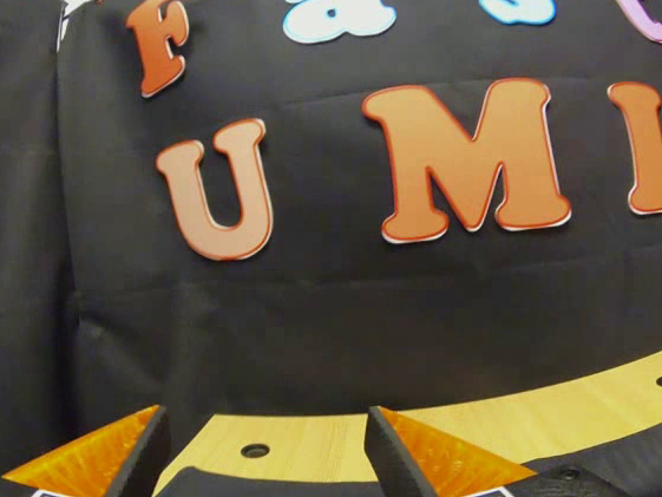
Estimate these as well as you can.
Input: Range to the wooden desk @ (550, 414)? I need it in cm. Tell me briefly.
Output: Looking through the camera, the wooden desk @ (550, 414) is about 53.1 centimetres away.
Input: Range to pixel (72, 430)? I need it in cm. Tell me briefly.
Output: Looking through the camera, pixel (72, 430) is about 67.0 centimetres away.
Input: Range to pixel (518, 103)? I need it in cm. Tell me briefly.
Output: Looking through the camera, pixel (518, 103) is about 60.1 centimetres away.
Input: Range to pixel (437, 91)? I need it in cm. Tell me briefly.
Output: Looking through the camera, pixel (437, 91) is about 63.2 centimetres away.
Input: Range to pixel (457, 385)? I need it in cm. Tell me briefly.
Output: Looking through the camera, pixel (457, 385) is about 67.6 centimetres away.
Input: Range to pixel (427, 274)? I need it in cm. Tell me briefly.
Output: Looking through the camera, pixel (427, 274) is about 66.6 centimetres away.
